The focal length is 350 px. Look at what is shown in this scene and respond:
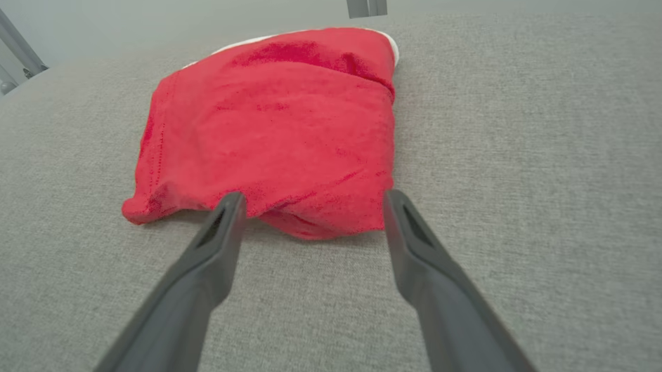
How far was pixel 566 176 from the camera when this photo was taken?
0.178 metres

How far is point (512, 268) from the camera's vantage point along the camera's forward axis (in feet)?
0.509

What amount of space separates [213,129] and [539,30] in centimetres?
25.6

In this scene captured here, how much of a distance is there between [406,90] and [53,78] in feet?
1.698

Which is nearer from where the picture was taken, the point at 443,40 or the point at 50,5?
the point at 443,40

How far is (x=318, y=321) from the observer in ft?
0.513

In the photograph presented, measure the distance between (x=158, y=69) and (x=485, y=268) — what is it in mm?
384

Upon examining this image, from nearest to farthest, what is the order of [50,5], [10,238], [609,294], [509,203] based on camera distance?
1. [609,294]
2. [509,203]
3. [10,238]
4. [50,5]

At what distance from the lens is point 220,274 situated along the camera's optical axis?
82 millimetres

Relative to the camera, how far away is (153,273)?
0.188 m

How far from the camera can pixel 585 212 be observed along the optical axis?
0.165 metres

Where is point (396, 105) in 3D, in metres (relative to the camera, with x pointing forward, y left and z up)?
(0.237, -0.044, 0.054)

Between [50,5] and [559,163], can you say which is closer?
[559,163]

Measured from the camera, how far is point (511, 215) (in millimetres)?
170

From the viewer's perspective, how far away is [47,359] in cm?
17.3

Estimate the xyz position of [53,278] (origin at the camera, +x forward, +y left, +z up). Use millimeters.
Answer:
(203, 173, -58)

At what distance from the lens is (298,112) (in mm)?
187

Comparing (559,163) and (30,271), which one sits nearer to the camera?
(559,163)

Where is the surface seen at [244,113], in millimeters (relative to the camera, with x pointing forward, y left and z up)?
(193, 49, 41)

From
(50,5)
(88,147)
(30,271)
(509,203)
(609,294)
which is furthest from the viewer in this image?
(50,5)

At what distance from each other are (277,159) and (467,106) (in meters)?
0.130

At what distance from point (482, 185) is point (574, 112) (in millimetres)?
77

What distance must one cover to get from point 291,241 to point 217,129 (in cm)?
7.5
